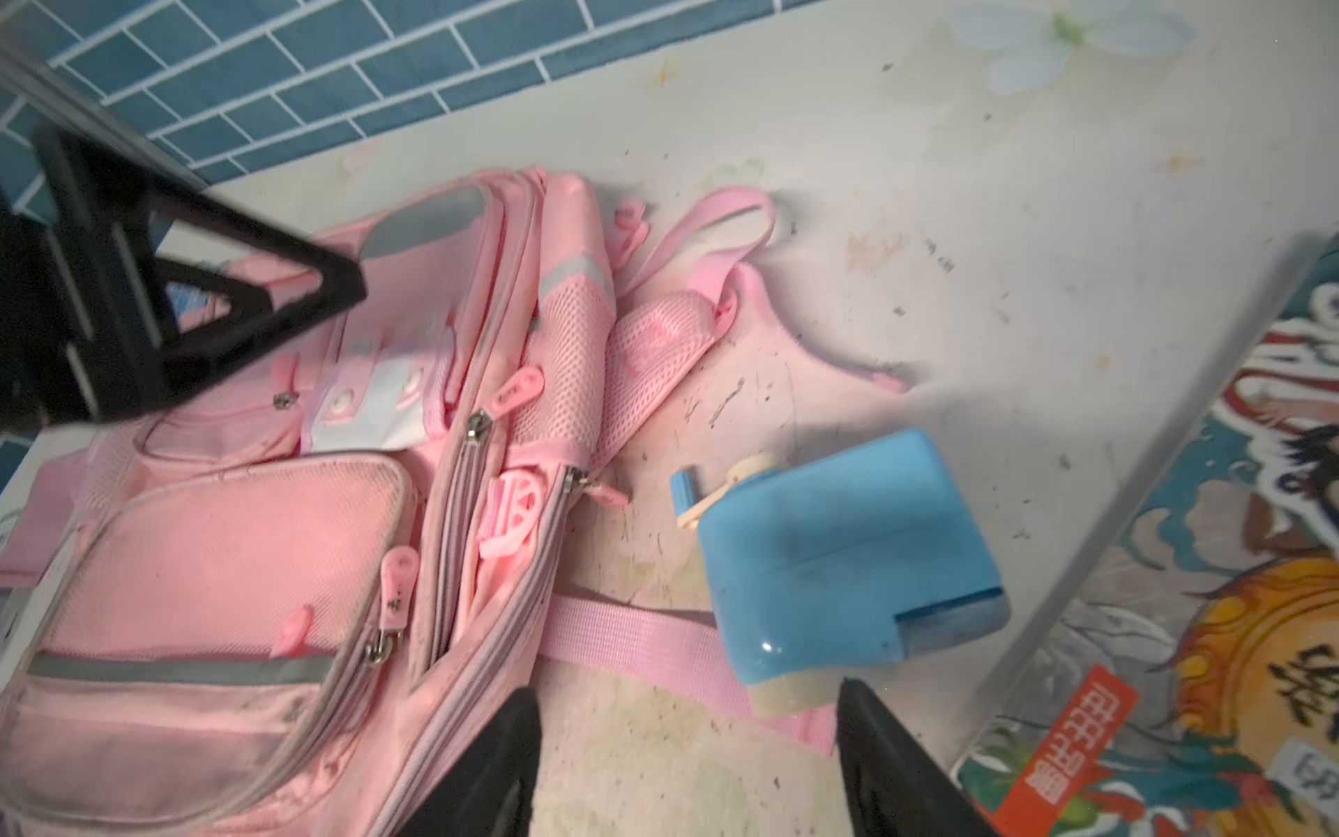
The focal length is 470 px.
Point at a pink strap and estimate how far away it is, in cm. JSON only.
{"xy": [653, 646], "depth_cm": 20.5}
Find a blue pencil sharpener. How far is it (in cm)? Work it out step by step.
Pixel: (853, 577)
Edges: (712, 602), (968, 509)
Apparent size = √((968 - 712)² + (602 - 509)²) = 272 px
True size ≈ 8.3 cm
Distance = focal length × true size / apparent size = 470 × 8.3 / 272 = 14.3 cm
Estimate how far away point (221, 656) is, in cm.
21.7
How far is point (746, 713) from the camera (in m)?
0.185
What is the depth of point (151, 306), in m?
0.116
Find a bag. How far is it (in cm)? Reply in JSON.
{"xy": [290, 629], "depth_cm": 19.7}
